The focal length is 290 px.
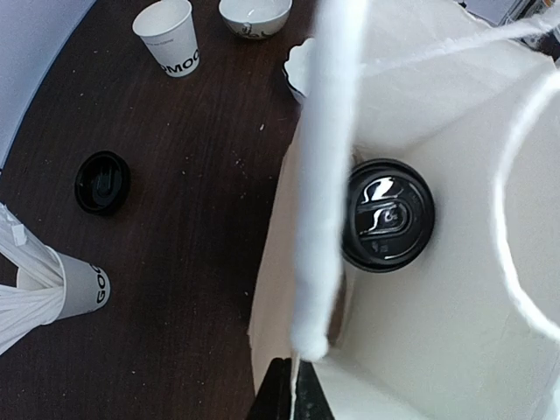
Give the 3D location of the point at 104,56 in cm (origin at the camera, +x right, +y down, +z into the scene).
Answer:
(-35.8, -31.8, 43.9)

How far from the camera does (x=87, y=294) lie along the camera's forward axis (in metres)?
0.286

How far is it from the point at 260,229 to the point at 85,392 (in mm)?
360

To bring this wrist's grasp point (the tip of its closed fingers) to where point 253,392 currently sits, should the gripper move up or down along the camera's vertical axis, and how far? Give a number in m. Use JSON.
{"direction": "down", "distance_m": 0.161}

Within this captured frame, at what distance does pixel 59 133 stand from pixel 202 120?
11.19 inches

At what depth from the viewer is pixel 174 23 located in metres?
0.323

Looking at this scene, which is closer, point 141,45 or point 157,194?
point 157,194

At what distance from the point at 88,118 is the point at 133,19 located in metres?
0.254

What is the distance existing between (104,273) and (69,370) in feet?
0.562

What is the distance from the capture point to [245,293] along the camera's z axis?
0.347 m

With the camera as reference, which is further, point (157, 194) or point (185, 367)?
point (157, 194)

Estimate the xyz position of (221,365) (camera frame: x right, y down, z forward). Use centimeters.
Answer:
(-8.1, 18.0, 32.7)

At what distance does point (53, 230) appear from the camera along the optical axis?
0.362m

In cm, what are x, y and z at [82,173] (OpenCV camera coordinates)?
(-29.2, -6.5, 34.7)

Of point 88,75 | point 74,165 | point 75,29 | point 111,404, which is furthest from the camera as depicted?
point 75,29

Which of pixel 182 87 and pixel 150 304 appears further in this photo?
pixel 182 87

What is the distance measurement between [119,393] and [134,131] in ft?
1.260

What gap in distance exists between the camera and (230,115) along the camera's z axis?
0.402m

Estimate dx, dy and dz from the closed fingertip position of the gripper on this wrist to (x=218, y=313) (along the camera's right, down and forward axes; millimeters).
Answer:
(-86, 63, 248)

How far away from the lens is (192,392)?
1.040ft

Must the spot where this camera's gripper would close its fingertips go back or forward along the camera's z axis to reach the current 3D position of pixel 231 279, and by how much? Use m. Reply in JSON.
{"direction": "forward", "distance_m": 0.258}

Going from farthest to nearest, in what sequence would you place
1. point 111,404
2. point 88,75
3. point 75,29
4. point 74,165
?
point 75,29 → point 88,75 → point 74,165 → point 111,404

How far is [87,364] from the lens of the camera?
0.319 m

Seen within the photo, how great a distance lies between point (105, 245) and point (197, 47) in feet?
1.083

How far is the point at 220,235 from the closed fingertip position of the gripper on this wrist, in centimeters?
28.5

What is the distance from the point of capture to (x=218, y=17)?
454mm

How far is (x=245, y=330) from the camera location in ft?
1.105
